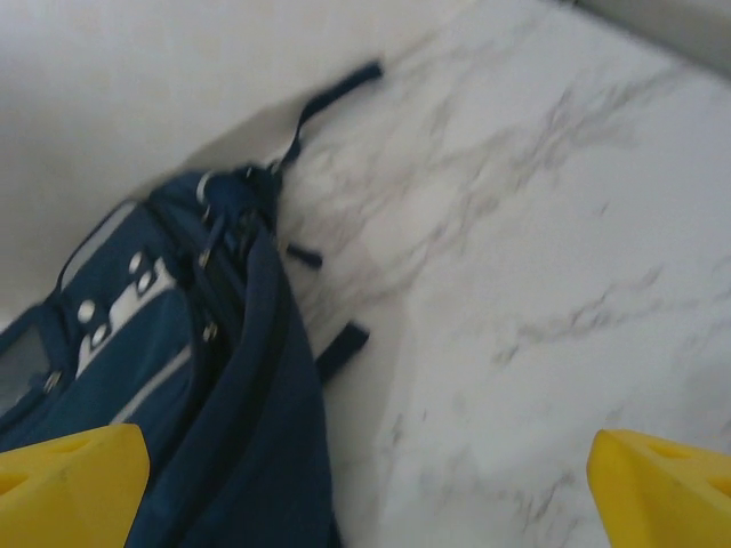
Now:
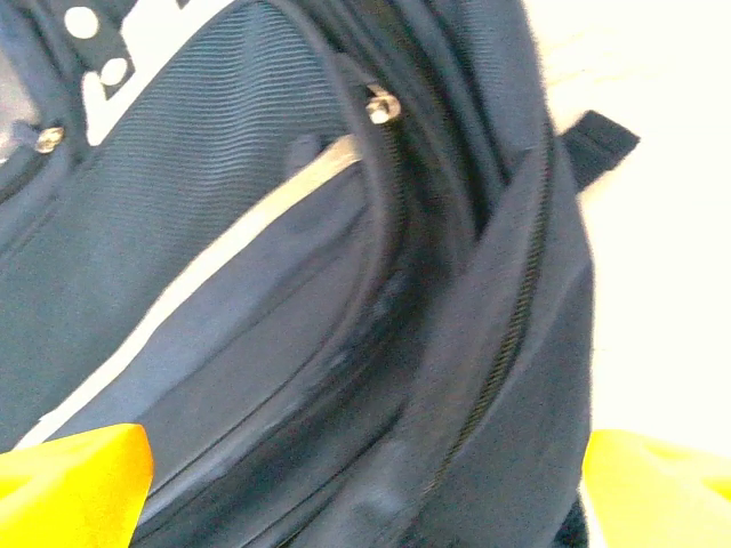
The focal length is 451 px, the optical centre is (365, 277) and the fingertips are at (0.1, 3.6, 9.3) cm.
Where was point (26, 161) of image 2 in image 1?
[34, 396]
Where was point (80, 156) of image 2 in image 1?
[67, 386]
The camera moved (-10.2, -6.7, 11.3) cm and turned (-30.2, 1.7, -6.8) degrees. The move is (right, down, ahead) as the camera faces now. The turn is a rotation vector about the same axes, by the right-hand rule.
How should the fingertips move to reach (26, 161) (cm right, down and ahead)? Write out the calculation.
Match in image 1: (34, 396)
Lens distortion: too large to triangulate
Depth by eye ≈ 23.9 cm
Right of the camera ≈ -18.2 cm
Down from the camera ≈ -6.2 cm
From the fingertips = (right, down, depth) - fingertips = (-18.2, -6.2, 23.9) - (0.1, 3.6, 9.3) = (-18.3, -9.8, 14.6) cm
Would closing now pinch that exact spot? no
